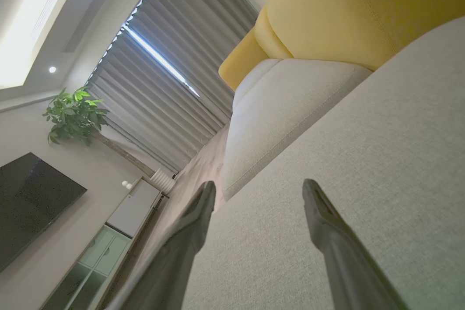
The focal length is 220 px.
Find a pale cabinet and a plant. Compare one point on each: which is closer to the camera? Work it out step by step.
Pale cabinet: at (120, 222), depth ≈ 226.8 cm
Plant: at (75, 113), depth ≈ 272.1 cm
Comparison: 226.8 < 272.1
Closer: pale cabinet
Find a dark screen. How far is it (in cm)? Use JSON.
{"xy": [15, 209], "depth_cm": 183.5}
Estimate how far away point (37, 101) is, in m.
2.847
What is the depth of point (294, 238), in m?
0.240
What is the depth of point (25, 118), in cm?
256.4
